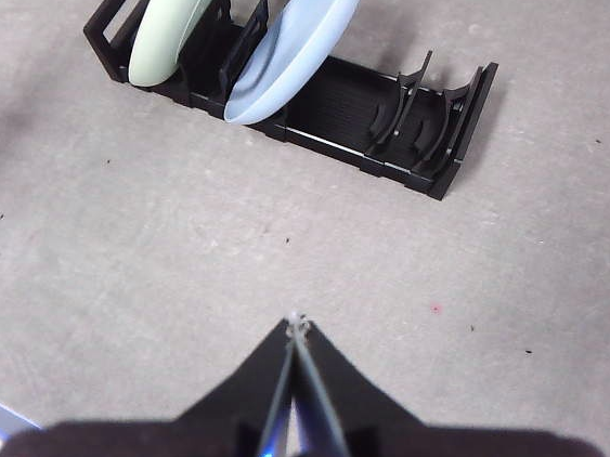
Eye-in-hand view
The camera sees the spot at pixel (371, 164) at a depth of 50.6 cm.
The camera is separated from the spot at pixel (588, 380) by 44.2 cm.
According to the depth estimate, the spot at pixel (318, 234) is 49.7 cm from the camera.
